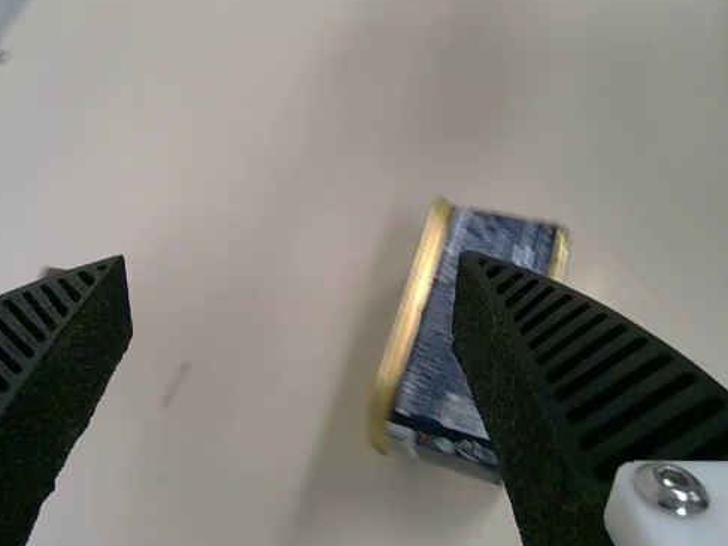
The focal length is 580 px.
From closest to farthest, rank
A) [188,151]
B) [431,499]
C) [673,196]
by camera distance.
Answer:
[431,499], [673,196], [188,151]

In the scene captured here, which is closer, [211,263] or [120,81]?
[211,263]

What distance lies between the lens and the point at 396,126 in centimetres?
35.5

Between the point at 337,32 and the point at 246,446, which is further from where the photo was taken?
the point at 337,32

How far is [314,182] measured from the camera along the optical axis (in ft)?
1.135

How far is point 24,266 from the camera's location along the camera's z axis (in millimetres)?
358

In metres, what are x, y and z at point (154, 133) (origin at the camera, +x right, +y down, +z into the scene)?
(-0.146, -0.097, 0.393)

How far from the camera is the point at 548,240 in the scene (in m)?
0.247

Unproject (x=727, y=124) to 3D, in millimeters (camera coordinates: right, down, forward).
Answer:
(190, -78, 315)

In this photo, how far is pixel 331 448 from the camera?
0.269 metres

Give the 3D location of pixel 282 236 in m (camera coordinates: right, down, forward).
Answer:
(-0.047, -0.021, 0.332)

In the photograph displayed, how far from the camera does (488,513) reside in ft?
0.805

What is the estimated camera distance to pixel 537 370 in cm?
9.6

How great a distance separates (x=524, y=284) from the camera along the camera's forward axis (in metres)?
0.116

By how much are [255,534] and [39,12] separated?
490mm

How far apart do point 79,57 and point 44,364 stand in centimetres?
44.3

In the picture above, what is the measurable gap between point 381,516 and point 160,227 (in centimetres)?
21.3

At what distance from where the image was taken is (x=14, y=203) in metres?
0.388

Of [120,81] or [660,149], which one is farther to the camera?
[120,81]

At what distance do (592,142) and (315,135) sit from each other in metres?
0.161

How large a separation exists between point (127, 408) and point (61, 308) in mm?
210

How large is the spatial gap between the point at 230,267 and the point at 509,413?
0.818 ft

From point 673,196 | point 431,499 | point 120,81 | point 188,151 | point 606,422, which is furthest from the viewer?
point 120,81
